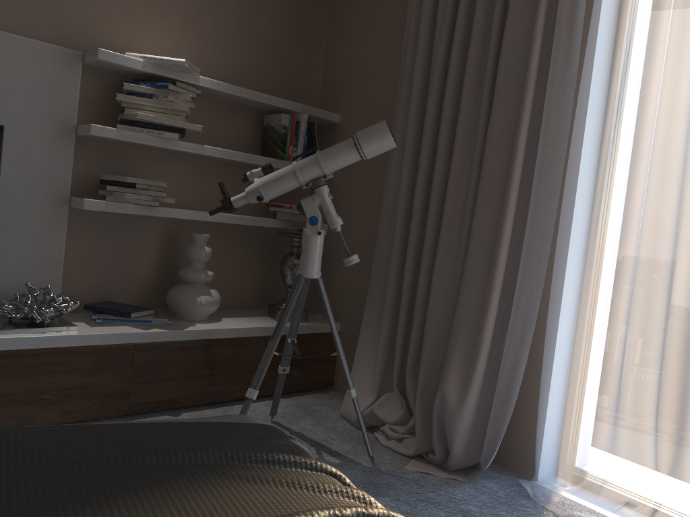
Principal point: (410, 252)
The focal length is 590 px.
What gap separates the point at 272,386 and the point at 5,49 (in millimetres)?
1938

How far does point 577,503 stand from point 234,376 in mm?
1701

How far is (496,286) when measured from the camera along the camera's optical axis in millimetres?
2371

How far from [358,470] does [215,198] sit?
1696 millimetres

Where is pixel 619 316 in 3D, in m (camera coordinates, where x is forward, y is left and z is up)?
(2.23, -0.79, -0.24)

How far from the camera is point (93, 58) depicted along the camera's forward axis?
2582mm

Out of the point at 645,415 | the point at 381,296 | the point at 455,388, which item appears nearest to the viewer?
the point at 645,415

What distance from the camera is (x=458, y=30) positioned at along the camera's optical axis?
8.78 ft

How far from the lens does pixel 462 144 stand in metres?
2.61

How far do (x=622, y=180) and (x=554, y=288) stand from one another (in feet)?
1.63

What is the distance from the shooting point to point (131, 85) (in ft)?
8.71

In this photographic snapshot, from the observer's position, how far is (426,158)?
2.77 metres

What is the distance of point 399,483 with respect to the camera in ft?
7.51

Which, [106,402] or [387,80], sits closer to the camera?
[106,402]

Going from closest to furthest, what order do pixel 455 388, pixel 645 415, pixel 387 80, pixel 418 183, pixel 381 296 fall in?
pixel 645 415 < pixel 455 388 < pixel 418 183 < pixel 381 296 < pixel 387 80

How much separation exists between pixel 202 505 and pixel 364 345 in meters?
2.25

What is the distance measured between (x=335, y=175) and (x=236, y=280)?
83 cm

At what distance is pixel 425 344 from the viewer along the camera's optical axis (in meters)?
2.58

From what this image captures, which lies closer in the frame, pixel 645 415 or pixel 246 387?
pixel 645 415

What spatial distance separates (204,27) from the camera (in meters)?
3.10

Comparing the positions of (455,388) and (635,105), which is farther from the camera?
(455,388)

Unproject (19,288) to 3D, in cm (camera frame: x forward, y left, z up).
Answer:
(261, 172, -16)

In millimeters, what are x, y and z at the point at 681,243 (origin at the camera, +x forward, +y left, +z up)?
(1986, -909, 31)
